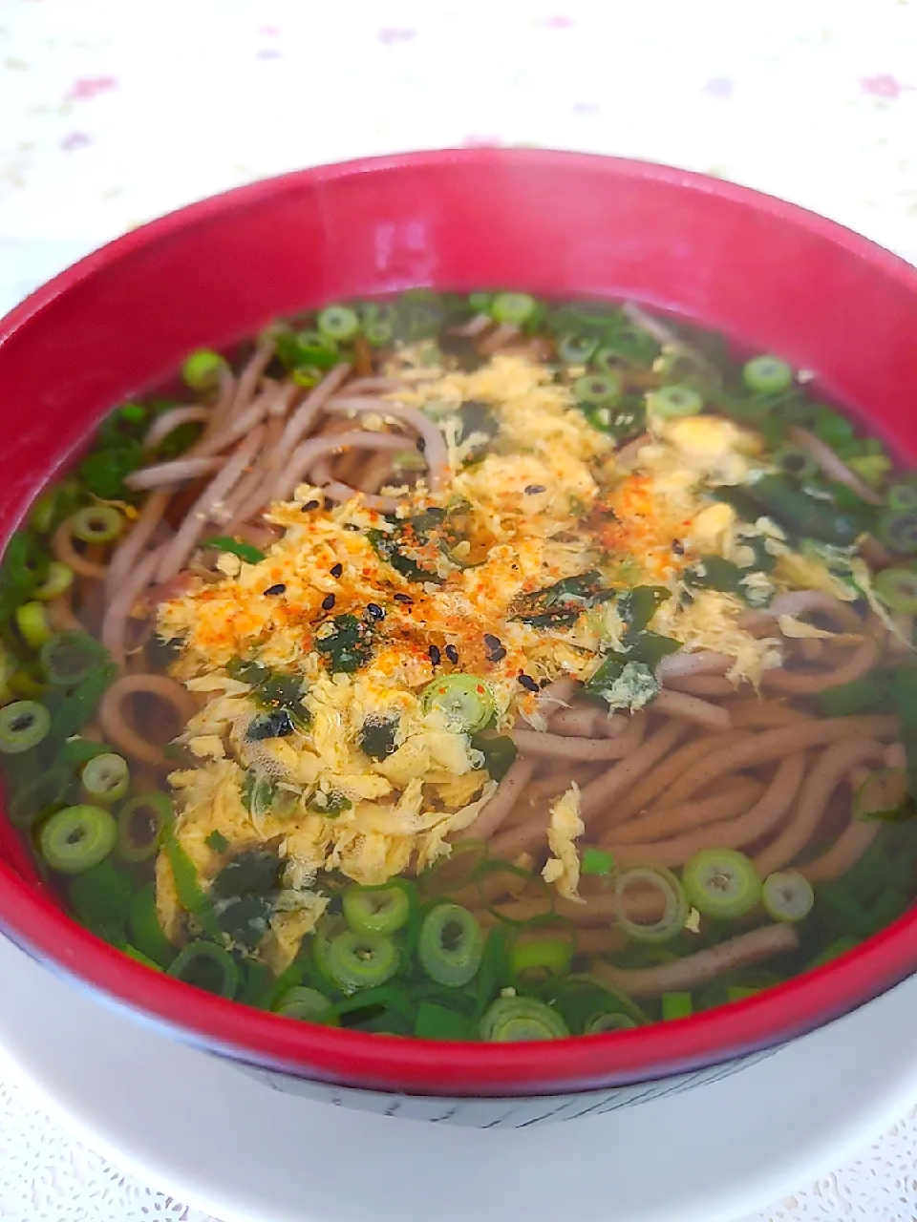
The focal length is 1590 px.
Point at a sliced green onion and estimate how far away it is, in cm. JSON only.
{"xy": [521, 1021], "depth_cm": 20.3}
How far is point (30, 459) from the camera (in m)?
0.260
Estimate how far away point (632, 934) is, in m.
0.216
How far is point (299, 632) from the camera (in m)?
0.242
